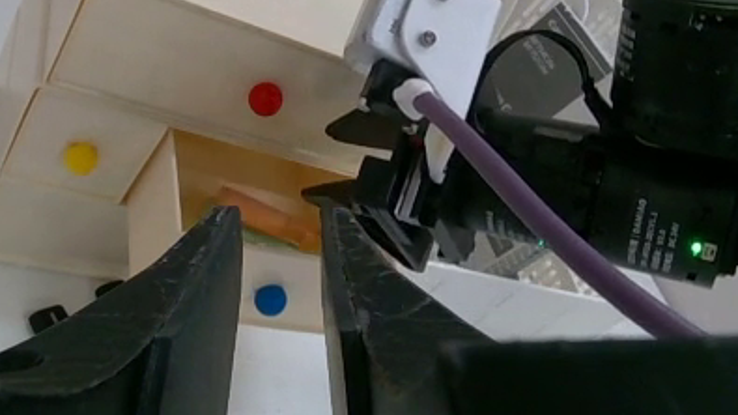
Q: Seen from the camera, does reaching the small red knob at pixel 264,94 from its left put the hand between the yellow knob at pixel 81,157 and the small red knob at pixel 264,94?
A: yes
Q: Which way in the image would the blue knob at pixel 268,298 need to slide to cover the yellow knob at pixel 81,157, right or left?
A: left
